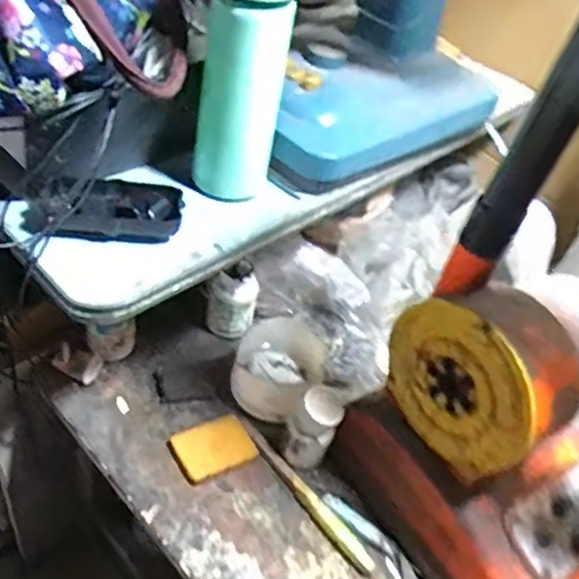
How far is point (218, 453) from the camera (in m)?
0.591
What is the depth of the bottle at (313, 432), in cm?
57.6
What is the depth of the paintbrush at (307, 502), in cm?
57.6
